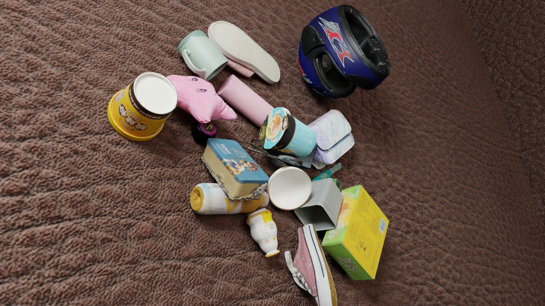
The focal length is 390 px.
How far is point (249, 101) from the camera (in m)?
1.00
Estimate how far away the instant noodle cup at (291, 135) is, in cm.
100.3
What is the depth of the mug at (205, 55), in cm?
96.0
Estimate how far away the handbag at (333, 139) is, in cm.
118.4
